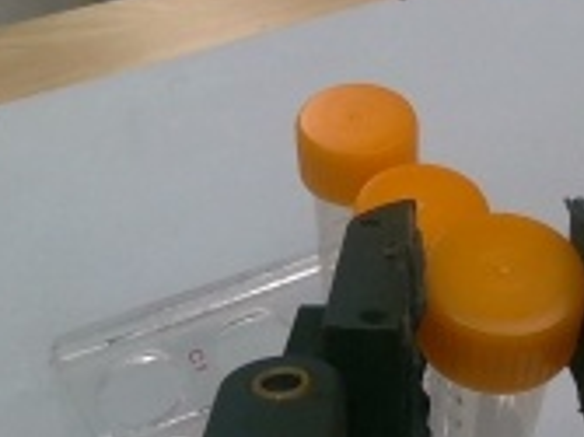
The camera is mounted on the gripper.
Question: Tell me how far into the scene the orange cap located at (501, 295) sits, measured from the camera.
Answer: Depth: 8.7 centimeters.

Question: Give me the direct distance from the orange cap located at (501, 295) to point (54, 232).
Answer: ~23.1 centimeters

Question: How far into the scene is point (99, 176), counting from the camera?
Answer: The camera is 31.2 centimeters from point (99, 176).

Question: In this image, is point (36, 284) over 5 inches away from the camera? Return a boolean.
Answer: true

